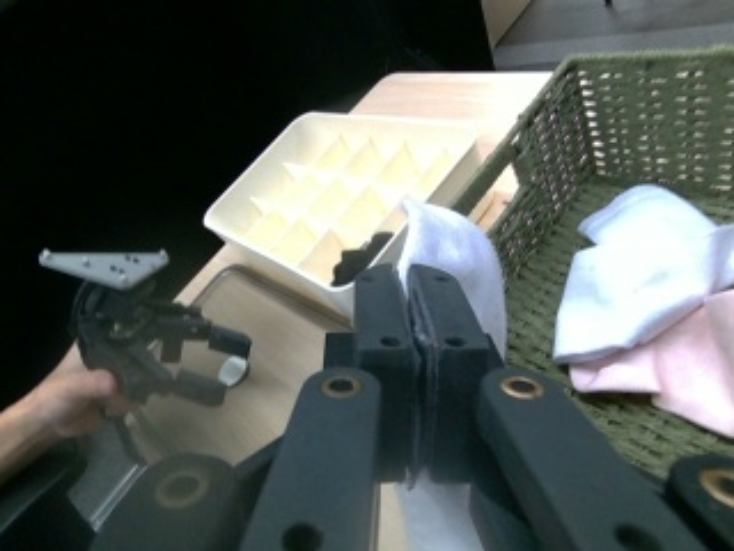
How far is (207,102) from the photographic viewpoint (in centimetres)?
136.0

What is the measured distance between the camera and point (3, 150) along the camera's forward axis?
1094 millimetres

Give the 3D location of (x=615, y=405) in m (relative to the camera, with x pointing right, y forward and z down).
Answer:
(0.154, 0.311, 0.080)

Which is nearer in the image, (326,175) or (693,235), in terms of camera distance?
(693,235)

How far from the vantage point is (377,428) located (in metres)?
0.064

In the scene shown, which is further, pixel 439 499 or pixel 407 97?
pixel 407 97

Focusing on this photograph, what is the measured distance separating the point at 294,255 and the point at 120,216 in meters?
0.973

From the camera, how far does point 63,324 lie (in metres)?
1.281

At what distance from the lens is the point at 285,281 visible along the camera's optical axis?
52.7cm

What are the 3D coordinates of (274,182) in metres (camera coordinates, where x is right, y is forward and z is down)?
(-0.118, 0.626, -0.117)

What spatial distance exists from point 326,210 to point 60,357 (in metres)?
1.117

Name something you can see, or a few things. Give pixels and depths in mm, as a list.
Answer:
- pink cloth (728, 357): 275 mm
- cream divided organizer (274, 207): 581 mm
- green wicker basket (675, 113): 347 mm
- white cloth (459, 244): 145 mm

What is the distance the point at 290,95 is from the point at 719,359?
4.719ft

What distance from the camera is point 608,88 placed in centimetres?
36.6

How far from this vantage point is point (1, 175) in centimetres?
110.5

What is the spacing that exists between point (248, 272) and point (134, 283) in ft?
0.746

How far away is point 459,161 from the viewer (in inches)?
16.82

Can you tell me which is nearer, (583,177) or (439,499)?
(439,499)
